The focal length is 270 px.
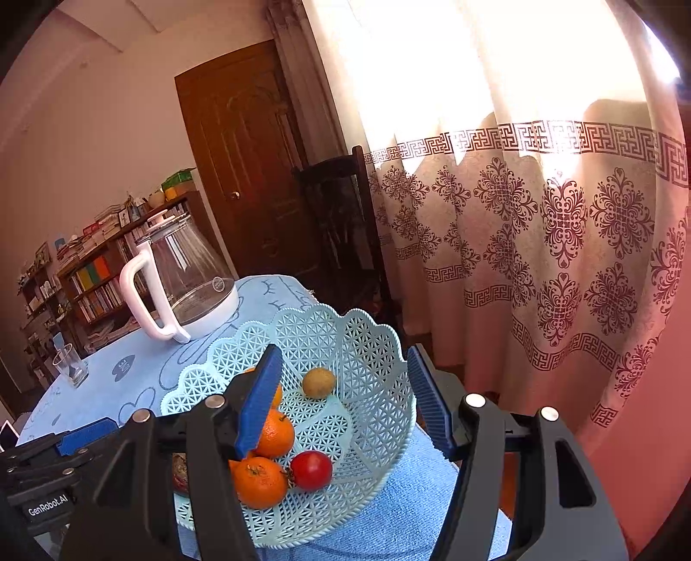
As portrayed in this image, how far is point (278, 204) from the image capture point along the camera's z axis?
1.876m

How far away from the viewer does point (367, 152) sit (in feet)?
3.362

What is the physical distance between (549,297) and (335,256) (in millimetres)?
1040

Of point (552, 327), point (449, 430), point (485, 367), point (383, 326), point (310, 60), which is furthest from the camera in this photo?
point (310, 60)

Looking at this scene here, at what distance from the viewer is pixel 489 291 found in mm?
615

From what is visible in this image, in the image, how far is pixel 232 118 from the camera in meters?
1.553

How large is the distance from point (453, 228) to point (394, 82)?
0.461m

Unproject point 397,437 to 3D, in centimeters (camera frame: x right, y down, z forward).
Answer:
(3.1, 8.8, 13.1)

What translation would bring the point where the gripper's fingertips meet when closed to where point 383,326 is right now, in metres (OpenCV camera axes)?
(0.029, -0.005, 0.061)

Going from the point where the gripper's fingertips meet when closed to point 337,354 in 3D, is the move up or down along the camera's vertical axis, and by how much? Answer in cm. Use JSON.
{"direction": "down", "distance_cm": 2.8}

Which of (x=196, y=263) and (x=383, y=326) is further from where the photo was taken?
(x=196, y=263)

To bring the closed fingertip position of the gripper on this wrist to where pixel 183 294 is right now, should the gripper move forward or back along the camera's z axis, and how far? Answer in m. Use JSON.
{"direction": "forward", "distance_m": 0.228}

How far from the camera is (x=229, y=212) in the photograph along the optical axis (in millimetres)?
1797

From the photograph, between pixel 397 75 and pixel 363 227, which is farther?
pixel 363 227

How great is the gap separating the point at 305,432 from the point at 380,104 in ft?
3.208

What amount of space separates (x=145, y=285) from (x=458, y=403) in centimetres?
224.5

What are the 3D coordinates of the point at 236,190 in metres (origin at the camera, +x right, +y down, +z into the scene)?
(-0.779, -0.672, 1.757)

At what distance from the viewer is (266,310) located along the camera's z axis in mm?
387

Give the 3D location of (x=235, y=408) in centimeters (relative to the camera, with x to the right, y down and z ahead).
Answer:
(-3.4, 4.0, 7.3)

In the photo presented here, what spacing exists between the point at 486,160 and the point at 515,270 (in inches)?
9.96

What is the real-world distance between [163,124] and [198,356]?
2.042m

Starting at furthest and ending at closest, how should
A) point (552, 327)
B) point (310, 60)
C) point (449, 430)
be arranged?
point (310, 60) > point (552, 327) > point (449, 430)

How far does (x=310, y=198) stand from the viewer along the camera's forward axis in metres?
1.236

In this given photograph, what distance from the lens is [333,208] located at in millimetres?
1178

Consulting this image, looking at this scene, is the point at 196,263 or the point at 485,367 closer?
the point at 196,263

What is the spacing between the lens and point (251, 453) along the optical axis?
0.509ft

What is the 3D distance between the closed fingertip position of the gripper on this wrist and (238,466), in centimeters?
11.1
